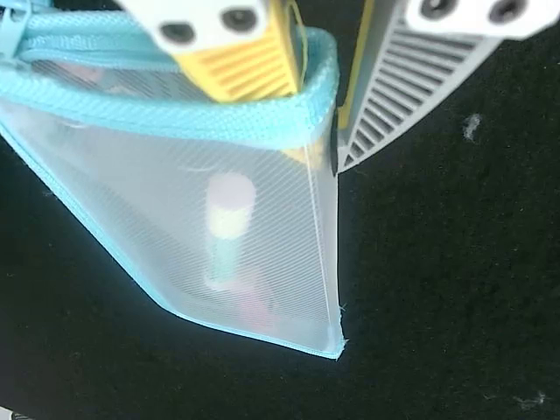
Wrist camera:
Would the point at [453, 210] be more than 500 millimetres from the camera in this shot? no
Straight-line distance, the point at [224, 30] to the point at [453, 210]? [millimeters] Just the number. 192
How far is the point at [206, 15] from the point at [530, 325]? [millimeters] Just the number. 258
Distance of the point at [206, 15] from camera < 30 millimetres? no
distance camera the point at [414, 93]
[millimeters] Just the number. 93
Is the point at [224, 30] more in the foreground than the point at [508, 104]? yes
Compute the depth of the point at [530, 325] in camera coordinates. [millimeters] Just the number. 243
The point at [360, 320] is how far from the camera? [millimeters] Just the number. 270
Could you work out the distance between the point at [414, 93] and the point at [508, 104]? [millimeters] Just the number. 140
